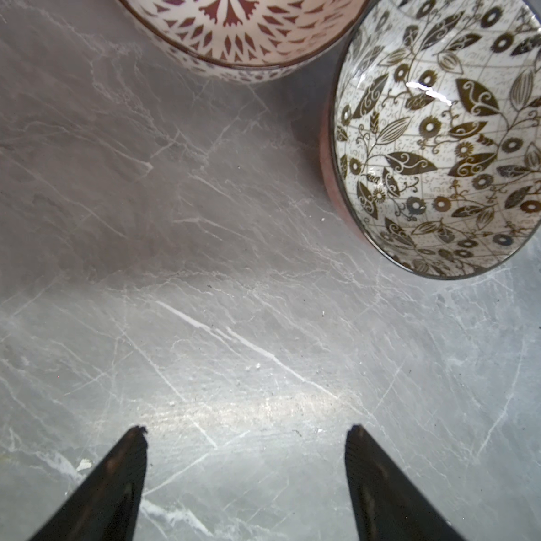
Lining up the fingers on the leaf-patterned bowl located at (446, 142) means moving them eleven centimetres to the right and seven centimetres up.
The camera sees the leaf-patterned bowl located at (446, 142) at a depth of eighteen centimetres.
